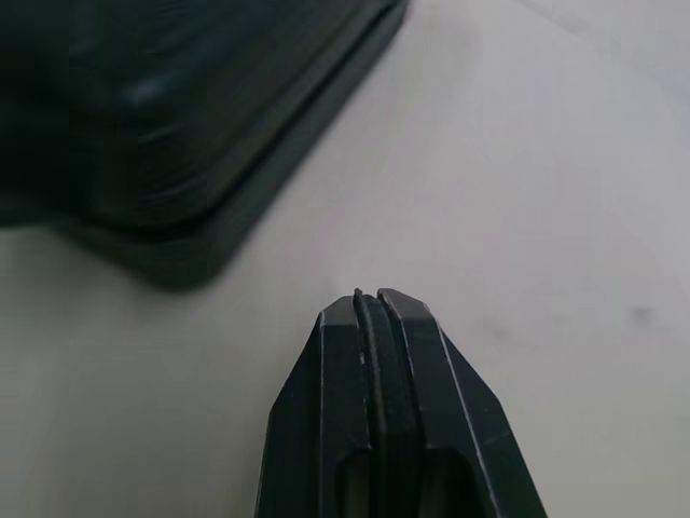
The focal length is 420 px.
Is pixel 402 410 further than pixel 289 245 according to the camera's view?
No

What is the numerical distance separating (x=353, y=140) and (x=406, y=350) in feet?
0.373

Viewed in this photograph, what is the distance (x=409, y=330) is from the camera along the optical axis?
0.226 ft

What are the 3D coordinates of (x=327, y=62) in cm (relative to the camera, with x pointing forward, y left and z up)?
(12.8, 0.5, 6.0)

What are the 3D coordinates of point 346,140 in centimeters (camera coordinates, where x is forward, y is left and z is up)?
(16.2, -0.1, 4.5)

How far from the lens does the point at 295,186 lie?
0.480ft

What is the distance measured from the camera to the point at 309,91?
125mm

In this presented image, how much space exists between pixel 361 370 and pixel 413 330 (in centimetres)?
1.1

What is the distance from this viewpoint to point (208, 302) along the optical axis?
118mm

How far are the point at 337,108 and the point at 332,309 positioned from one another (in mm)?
114

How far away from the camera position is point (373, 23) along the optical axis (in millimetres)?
160

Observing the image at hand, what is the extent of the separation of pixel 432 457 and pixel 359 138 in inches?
5.12

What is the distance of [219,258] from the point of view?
0.401ft

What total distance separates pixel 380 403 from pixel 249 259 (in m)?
0.079

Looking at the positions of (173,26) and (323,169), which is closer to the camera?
(173,26)

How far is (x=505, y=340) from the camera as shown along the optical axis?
0.412ft

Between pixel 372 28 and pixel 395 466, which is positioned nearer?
pixel 395 466

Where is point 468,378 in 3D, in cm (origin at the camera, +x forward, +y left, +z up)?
(6.4, -1.9, -1.8)

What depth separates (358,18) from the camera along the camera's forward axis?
0.137m

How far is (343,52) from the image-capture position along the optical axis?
5.48 inches
